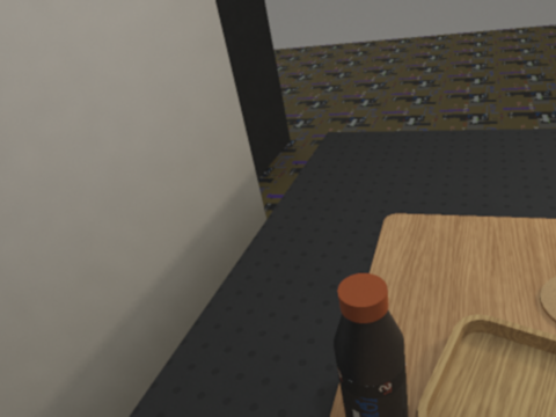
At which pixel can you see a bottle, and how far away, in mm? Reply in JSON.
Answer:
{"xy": [370, 350], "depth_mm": 266}

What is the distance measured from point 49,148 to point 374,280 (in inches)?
17.27

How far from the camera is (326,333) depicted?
0.439 m

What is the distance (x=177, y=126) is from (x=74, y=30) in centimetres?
22.5

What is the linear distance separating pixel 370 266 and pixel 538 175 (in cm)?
30.3

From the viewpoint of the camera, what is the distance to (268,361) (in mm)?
423

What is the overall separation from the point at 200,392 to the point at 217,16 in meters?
0.691

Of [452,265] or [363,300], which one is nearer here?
[363,300]

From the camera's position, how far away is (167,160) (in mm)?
736

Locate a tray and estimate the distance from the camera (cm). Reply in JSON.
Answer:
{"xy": [524, 375], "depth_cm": 35.1}

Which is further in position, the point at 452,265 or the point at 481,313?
the point at 452,265

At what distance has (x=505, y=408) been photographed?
33.2cm

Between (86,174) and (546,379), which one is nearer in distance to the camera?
(546,379)

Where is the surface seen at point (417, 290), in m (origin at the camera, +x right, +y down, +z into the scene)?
(0.148, 0.087, 0.462)

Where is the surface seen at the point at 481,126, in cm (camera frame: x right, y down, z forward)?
(108.7, -43.5, 230.7)

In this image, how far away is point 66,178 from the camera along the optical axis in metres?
0.563

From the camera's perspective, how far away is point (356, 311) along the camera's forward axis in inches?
10.08

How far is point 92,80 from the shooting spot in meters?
0.591

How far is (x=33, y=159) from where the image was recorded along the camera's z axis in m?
0.521
